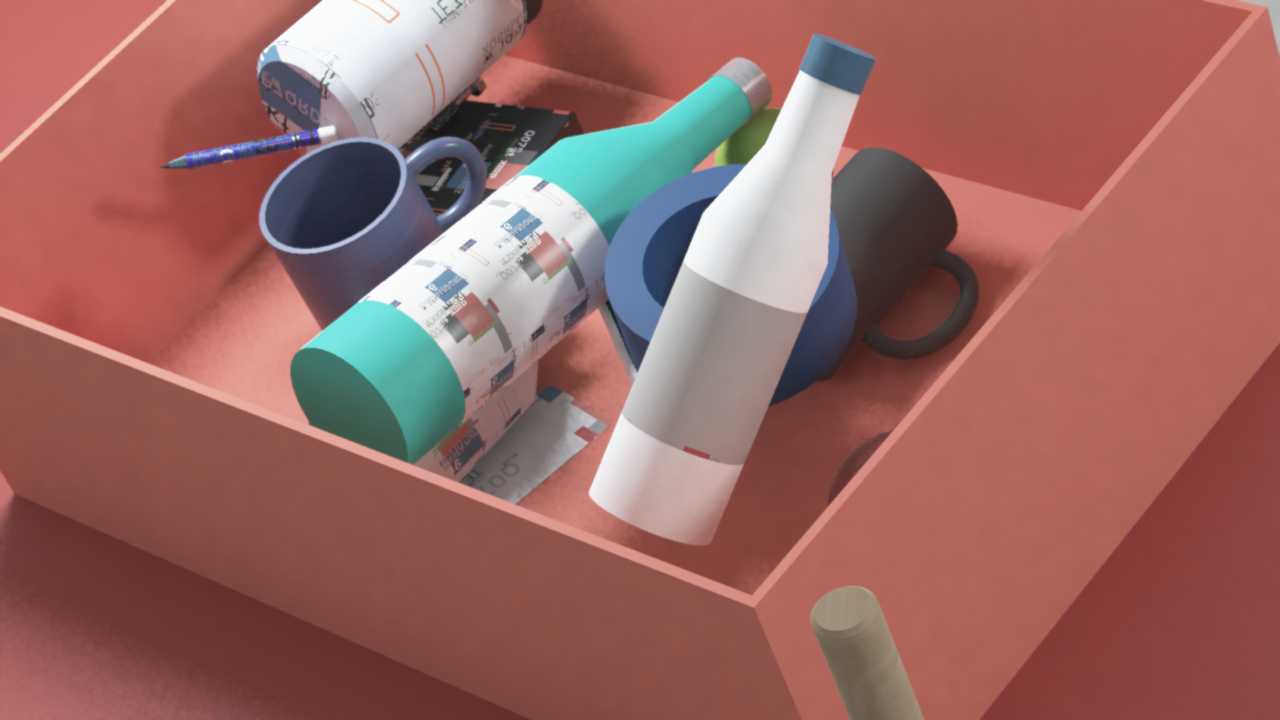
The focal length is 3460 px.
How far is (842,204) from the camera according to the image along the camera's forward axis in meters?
1.74

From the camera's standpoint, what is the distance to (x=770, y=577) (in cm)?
142.0

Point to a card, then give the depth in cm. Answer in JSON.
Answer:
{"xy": [536, 446], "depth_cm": 178.4}

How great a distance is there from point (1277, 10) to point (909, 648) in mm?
1999

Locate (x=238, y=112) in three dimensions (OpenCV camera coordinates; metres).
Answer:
(-0.226, -0.139, 1.943)

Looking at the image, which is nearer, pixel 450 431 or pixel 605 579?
pixel 605 579

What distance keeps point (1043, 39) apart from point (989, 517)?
0.29 m

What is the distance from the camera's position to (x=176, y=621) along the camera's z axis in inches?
69.98

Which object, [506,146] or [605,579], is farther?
[506,146]

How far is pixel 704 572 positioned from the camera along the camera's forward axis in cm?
167.9

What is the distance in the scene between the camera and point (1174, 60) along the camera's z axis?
165.2 cm

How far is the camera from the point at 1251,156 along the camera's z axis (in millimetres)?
1612

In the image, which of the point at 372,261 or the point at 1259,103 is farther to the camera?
the point at 372,261

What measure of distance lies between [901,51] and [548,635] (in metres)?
0.40

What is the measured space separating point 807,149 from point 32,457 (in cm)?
52.5

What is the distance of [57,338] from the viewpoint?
1.70 metres

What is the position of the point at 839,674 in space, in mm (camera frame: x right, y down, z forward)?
(69, 109, 1195)

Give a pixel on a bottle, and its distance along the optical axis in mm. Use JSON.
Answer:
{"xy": [504, 279], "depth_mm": 1639}

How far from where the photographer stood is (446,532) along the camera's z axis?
5.108 ft
